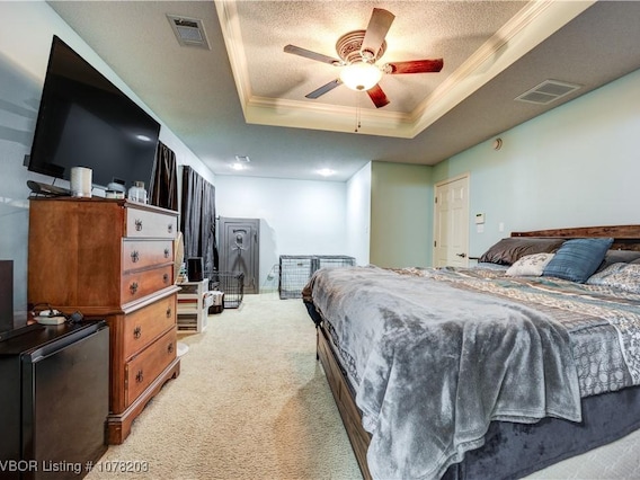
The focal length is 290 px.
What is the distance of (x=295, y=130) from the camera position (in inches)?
141

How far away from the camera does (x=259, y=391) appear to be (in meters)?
2.08

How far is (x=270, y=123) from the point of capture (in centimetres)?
344

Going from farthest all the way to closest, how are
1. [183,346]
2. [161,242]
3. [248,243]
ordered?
1. [248,243]
2. [183,346]
3. [161,242]

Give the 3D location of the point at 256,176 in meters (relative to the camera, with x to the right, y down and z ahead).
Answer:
(-1.34, -1.36, 6.18)

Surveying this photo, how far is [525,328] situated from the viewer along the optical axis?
2.98 feet

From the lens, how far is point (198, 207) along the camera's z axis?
4.59m

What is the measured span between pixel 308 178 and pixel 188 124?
10.1ft

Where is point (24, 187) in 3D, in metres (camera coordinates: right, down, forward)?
(-1.61, -0.29, 1.64)

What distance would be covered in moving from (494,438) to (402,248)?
4264mm

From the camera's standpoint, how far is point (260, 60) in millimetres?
2665

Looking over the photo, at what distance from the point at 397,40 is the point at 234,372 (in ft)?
9.98

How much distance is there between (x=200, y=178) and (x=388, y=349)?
456cm

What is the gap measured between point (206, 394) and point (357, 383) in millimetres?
1367

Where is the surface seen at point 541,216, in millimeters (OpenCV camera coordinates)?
(2395, -250, 2963)

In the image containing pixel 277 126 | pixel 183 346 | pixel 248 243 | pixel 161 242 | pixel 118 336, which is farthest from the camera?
pixel 248 243

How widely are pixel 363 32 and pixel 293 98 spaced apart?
1353 millimetres

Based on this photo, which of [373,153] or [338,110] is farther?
[373,153]

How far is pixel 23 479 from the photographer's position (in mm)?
1089

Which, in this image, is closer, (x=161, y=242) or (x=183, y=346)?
(x=161, y=242)

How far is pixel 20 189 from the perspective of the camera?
162 centimetres

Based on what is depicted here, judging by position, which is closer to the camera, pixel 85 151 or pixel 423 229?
pixel 85 151

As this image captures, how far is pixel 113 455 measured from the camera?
4.88 feet
